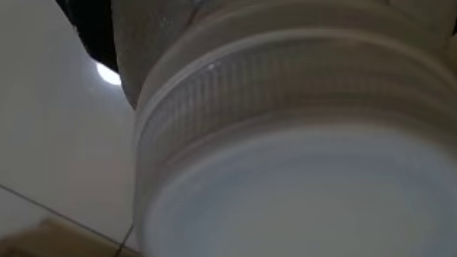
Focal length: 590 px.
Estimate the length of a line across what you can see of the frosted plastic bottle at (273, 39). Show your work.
Real size ≈ 4.3 cm
Endpoints: (119, 55), (453, 21)
Size in pixels = sqrt((453 - 119)^2 + (55 - 21)^2) = 336 px
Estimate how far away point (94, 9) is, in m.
0.079
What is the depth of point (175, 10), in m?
0.069
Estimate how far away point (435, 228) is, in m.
0.068
